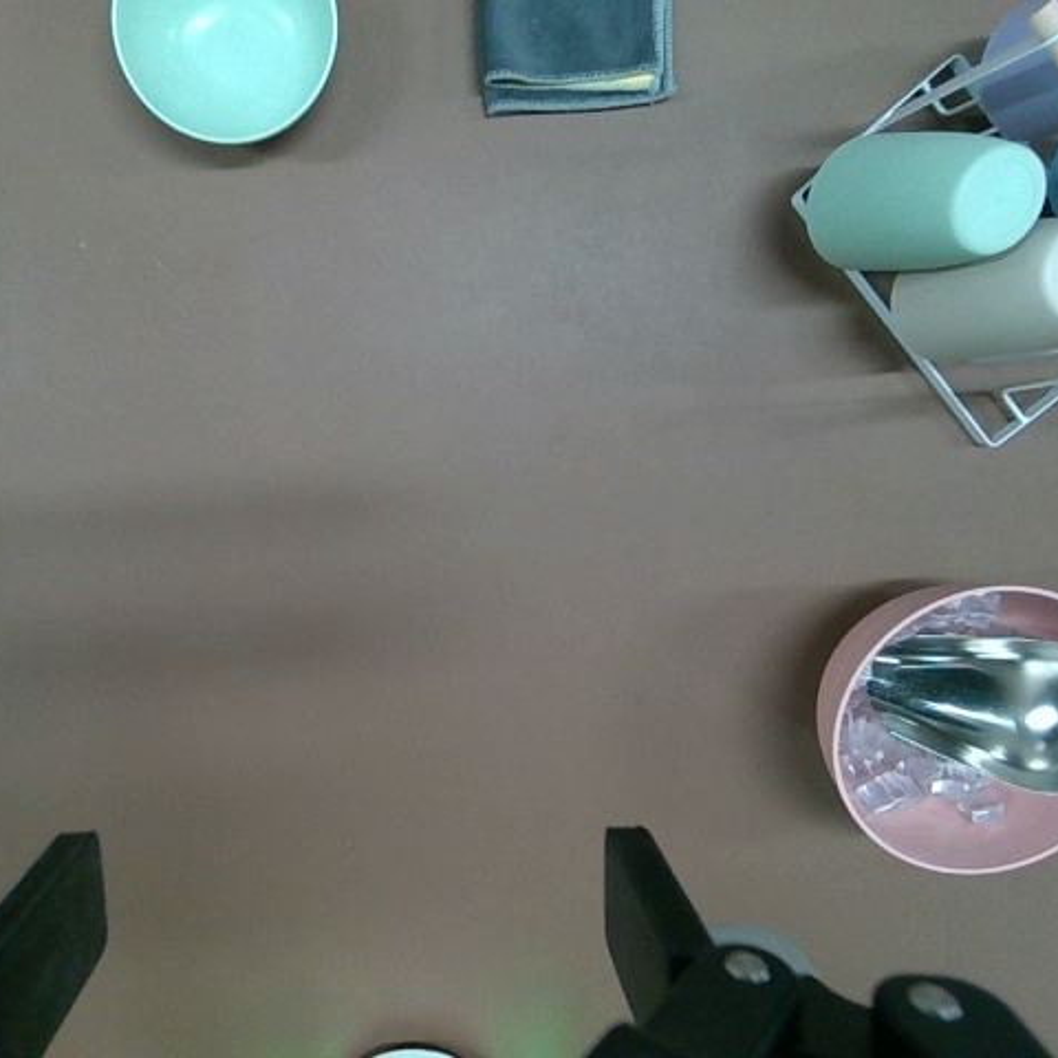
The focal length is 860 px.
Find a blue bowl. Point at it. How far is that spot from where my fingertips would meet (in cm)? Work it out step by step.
Where the fingertips would meet: at (357, 843), depth ≈ 16.4 cm
Blue bowl: at (228, 71), depth ≈ 55.5 cm
Forward = object depth - fingertip depth = 55.5 - 16.4 = 39.1 cm
Right of the fingertips ≈ -11.0 cm
Down from the fingertips ≈ -36.2 cm
Straight-line distance = sqrt(forward^2 + right^2 + down^2) = sqrt(39.1^2 + (-11.0)^2 + (-36.2)^2) = 54.4 cm
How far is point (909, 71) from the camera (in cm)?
55.6
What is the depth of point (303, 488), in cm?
61.1
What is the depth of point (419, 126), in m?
0.566
